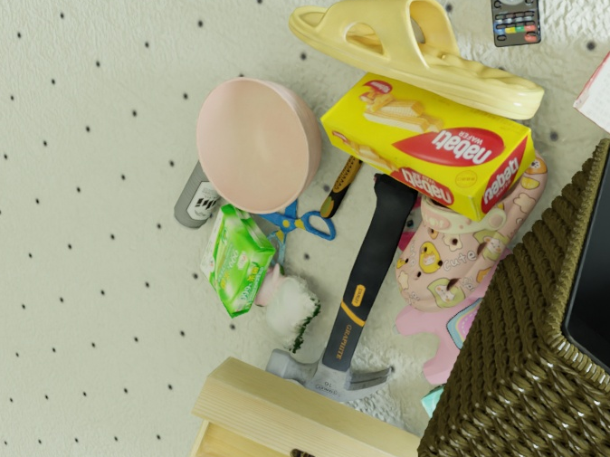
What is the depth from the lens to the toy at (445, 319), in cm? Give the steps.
Edge pixels: (495, 267), (444, 383)
Real span parallel to the image plane ≈ 13.3 cm
Apparent span = √((495 - 444)² + (383 - 267)²) = 127 px
Focal length ≈ 830 px
Depth = focal length · real span / apparent span = 830 · 13.3 / 127 = 86.9 cm
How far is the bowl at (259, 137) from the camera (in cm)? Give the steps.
Edge pixels: (258, 79), (258, 213)
Real span parallel to the image plane ≈ 15.0 cm
Apparent span = 213 - 79 = 134 px
Depth = focal length · real span / apparent span = 830 · 15.0 / 134 = 92.9 cm
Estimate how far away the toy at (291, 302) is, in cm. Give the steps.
Edge pixels: (307, 282), (277, 340)
Real span parallel to the image plane ≈ 7.9 cm
Apparent span = √((307 - 277)² + (340 - 282)²) = 65 px
Depth = focal length · real span / apparent span = 830 · 7.9 / 65 = 100.9 cm
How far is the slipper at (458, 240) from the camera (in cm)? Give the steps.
Edge pixels: (536, 153), (434, 311)
Real span parallel to the image plane ≈ 18.2 cm
Apparent span = √((536 - 434)² + (311 - 153)²) = 188 px
Depth = focal length · real span / apparent span = 830 · 18.2 / 188 = 80.4 cm
